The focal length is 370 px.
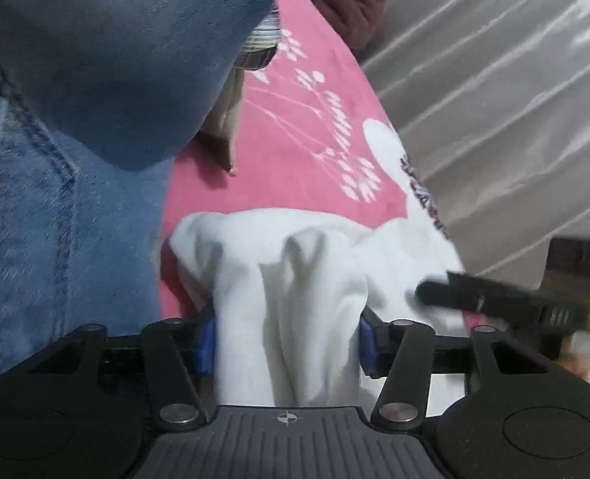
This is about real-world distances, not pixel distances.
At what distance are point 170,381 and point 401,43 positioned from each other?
55.48 inches

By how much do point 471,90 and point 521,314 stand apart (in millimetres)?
1085

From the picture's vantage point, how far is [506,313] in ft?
0.645

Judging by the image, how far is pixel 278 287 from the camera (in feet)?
0.445

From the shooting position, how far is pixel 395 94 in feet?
4.030

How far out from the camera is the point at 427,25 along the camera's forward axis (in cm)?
111.3

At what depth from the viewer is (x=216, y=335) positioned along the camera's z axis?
0.115 metres

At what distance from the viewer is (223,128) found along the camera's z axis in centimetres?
16.3

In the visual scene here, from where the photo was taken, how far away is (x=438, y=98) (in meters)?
1.121

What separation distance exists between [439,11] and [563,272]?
47.43 inches

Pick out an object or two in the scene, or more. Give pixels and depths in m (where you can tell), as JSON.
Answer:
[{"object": "soft white garment", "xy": [302, 289]}, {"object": "pink flowered fleece blanket", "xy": [302, 101], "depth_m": 0.248}]

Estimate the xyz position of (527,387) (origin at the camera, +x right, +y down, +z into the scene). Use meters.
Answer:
(0.048, 0.031, 0.062)

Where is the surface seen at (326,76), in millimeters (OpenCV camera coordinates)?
(28, -142, 302)

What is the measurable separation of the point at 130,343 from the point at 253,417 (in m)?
0.041

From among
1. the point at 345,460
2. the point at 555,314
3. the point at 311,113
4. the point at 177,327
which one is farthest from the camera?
the point at 311,113

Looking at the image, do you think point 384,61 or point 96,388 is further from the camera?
point 384,61

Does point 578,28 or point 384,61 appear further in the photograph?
point 384,61

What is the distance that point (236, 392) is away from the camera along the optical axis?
0.354ft
